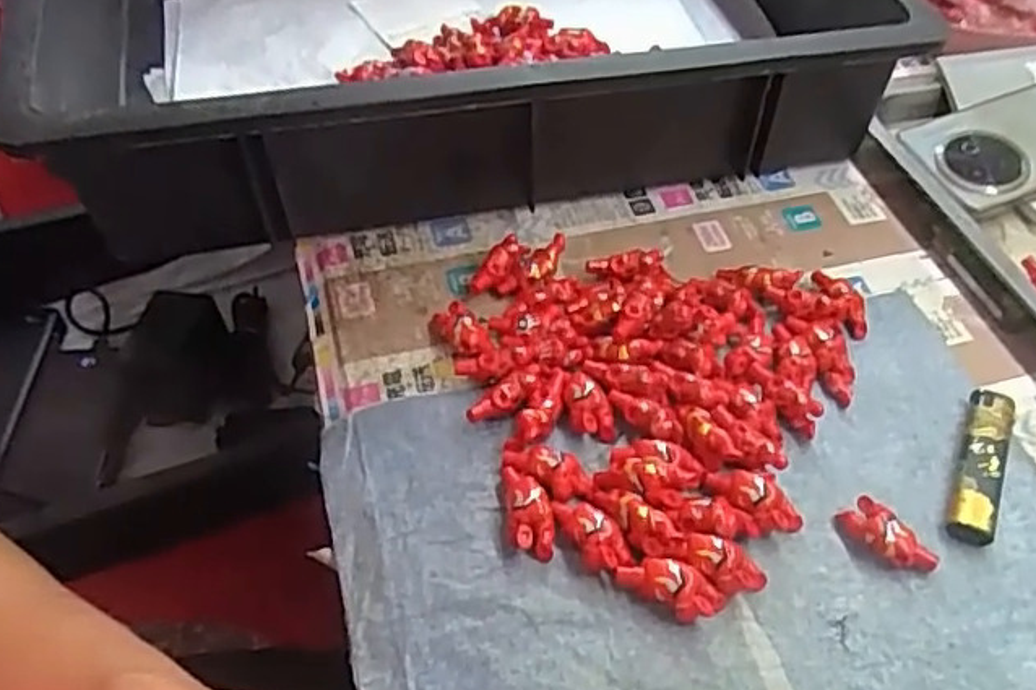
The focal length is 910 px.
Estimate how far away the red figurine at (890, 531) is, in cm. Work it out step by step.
Opposite edges: (846, 508), (930, 572)
Real size ≈ 4.4 cm
Size in the image = √((930 - 846)² + (572 - 508)²) = 106 px
Depth = focal length × real size / size in the image = 910 × 4.4 / 106 = 37.8 cm
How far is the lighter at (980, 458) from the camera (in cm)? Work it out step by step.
Opposite edges: (994, 391), (967, 544)
Real size ≈ 6.9 cm
Size in the image = √((994 - 967)² + (544 - 391)²) = 155 px
Depth = focal length × real size / size in the image = 910 × 6.9 / 155 = 40.5 cm
